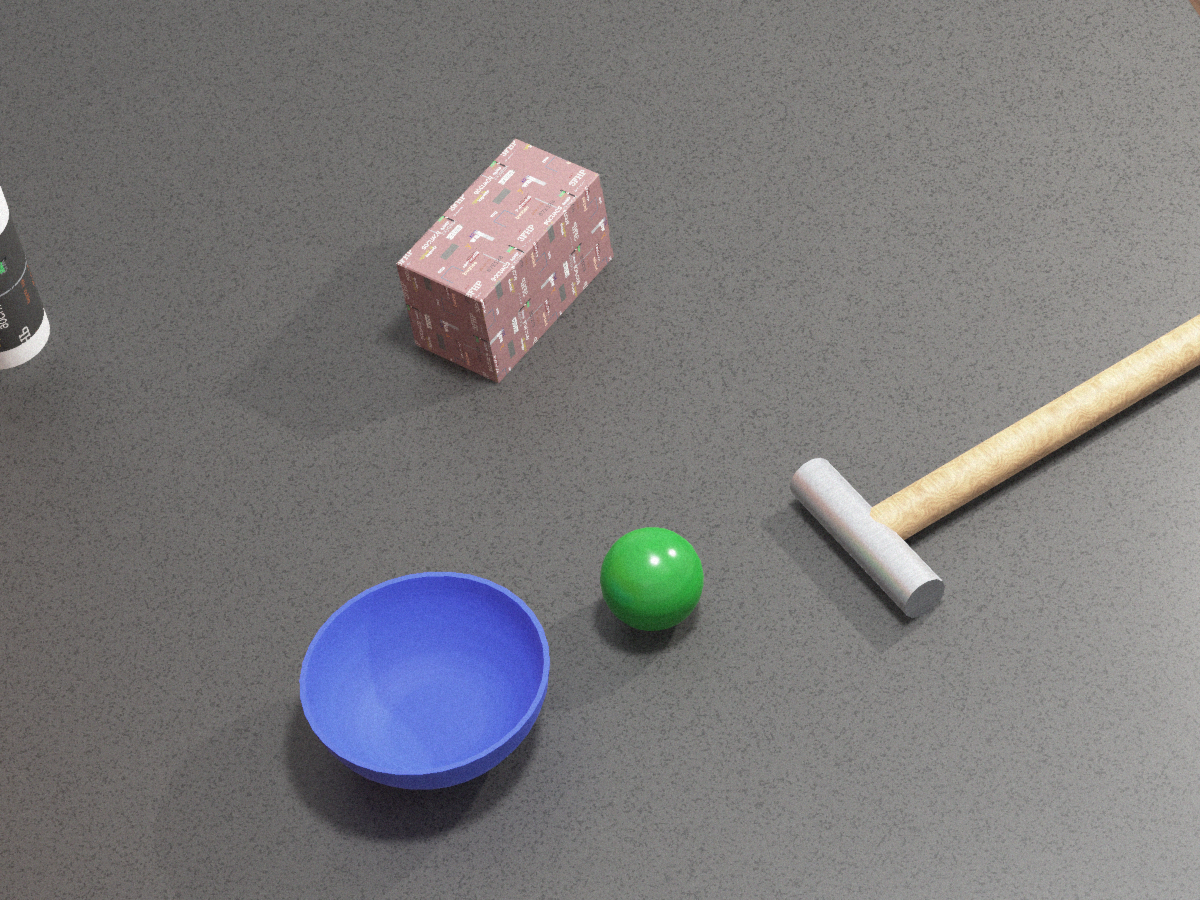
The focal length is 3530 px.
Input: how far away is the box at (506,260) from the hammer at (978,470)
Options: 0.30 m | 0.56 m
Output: 0.30 m
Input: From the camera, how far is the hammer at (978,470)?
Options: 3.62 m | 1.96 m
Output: 1.96 m
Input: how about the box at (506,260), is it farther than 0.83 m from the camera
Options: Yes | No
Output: Yes
